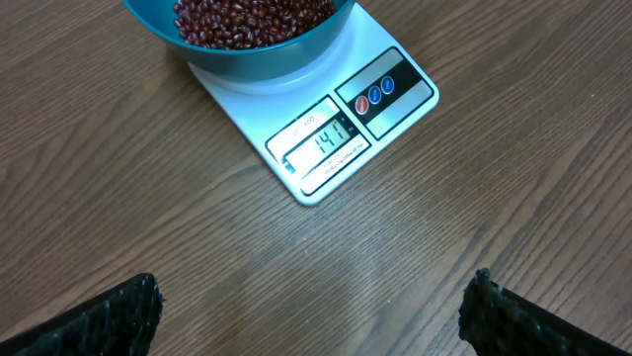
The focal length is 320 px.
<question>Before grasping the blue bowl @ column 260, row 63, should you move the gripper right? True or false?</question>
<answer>False</answer>
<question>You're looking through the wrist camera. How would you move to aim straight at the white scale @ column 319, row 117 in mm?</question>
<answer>Right: 2 mm, up: 3 mm</answer>
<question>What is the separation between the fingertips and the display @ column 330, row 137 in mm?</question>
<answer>About 177 mm</answer>
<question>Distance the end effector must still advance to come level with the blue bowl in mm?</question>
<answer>About 139 mm</answer>
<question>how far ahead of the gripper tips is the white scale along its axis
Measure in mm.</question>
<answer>About 185 mm</answer>
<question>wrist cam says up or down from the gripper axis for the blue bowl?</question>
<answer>Up</answer>
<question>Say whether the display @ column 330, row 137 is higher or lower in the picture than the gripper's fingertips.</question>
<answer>Higher</answer>
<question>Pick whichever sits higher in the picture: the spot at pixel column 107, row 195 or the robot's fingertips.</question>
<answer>The spot at pixel column 107, row 195</answer>
